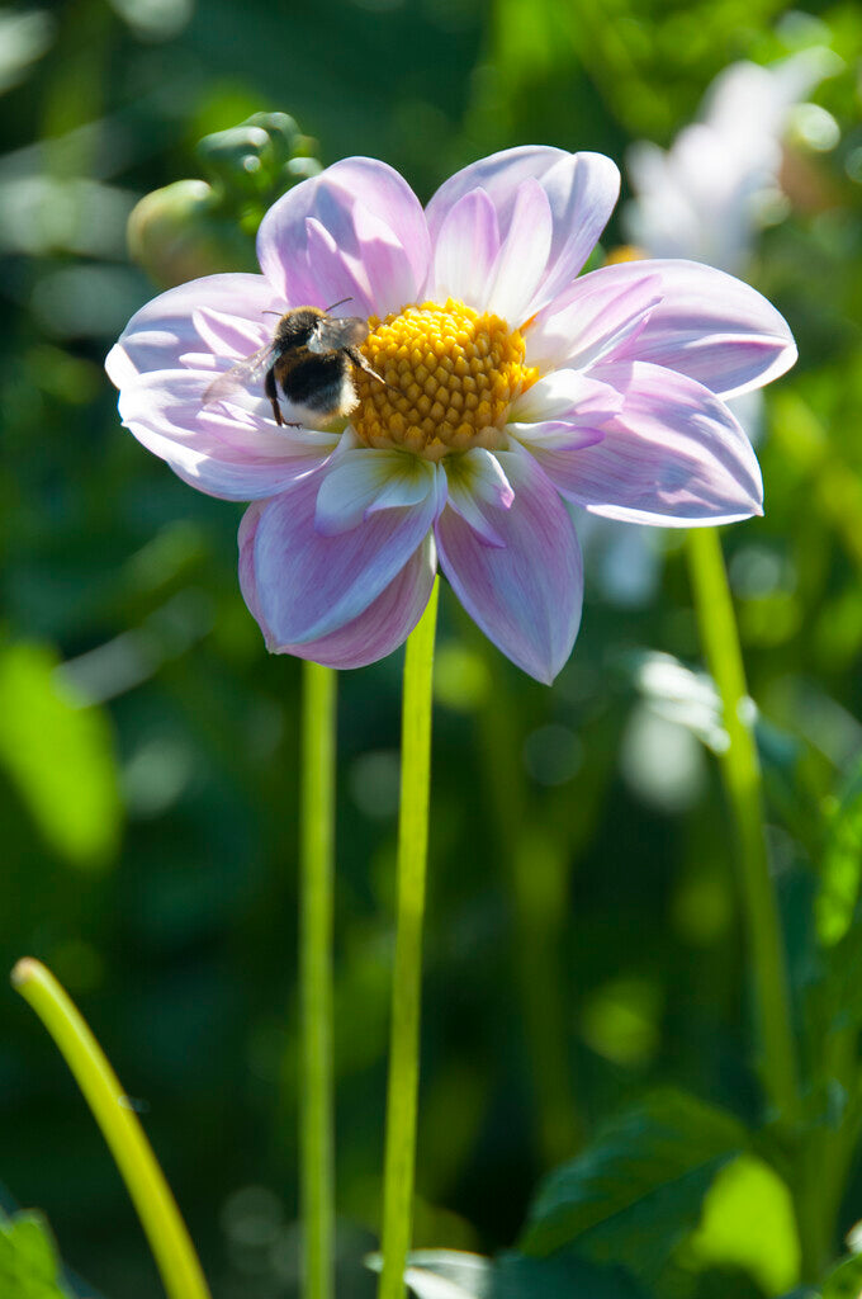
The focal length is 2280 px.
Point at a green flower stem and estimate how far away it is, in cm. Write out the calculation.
Pixel: (746, 823)
Edge pixels: (704, 528), (792, 1120)
Apparent span = sqrt((792 - 704)^2 + (1120 - 528)^2) = 599 px
Physical span: about 9.1 cm
Depth = focal length * physical span / apparent span = 2280 * 9.1 / 599 = 34.6 cm
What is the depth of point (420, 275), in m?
0.30
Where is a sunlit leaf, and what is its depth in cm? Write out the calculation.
Pixel: (635, 1185)
Edge pixels: (526, 1252), (729, 1115)
Apparent span = sqrt((729 - 526)^2 + (1252 - 1115)^2) = 245 px
Physical span: about 3.5 cm
Depth = focal length * physical span / apparent span = 2280 * 3.5 / 245 = 32.6 cm
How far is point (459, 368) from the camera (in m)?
0.29
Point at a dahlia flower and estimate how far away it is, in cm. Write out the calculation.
Pixel: (454, 401)
Edge pixels: (143, 443), (792, 349)
Apparent span = sqrt((792 - 143)^2 + (443 - 349)^2) = 656 px
Physical span: about 8.3 cm
Depth = focal length * physical span / apparent span = 2280 * 8.3 / 656 = 28.8 cm
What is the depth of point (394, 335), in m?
0.30
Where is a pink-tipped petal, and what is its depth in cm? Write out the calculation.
Pixel: (520, 571)
Edge pixels: (498, 453), (540, 680)
Apparent span = sqrt((540 - 498)^2 + (680 - 453)^2) = 231 px
Physical span: about 2.8 cm
Depth = focal length * physical span / apparent span = 2280 * 2.8 / 231 = 27.6 cm
